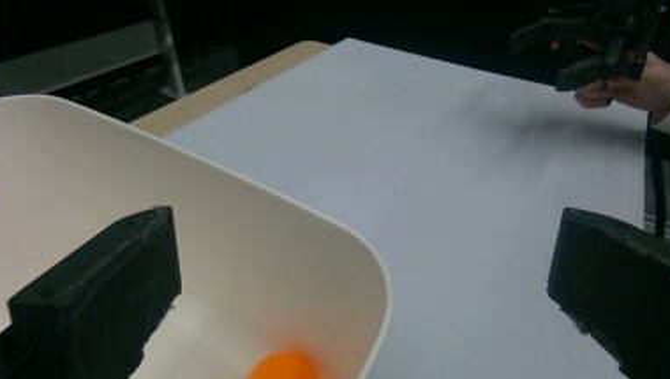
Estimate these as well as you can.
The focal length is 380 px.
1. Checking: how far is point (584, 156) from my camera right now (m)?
0.465 m
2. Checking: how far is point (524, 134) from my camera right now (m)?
0.495 m
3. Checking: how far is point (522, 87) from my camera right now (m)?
0.601 m
